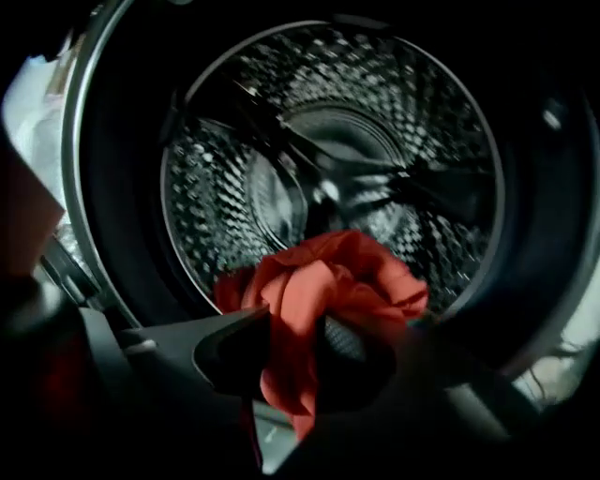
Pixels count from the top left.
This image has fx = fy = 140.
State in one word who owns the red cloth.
Unknown
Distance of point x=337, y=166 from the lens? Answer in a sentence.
From where the picture was taken, point x=337, y=166 is about 36.3 centimetres away.
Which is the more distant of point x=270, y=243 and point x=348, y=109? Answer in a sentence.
Of the two, point x=270, y=243 and point x=348, y=109, the farther is point x=270, y=243.
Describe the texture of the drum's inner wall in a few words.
Shiny metal with a dimpled pattern
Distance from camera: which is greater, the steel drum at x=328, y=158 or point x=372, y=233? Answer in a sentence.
Between the steel drum at x=328, y=158 and point x=372, y=233, the one lying at greater depth is point x=372, y=233.
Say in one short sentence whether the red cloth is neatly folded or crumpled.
The red cloth is crumpled.
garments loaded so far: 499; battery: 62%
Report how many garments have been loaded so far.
499 garments
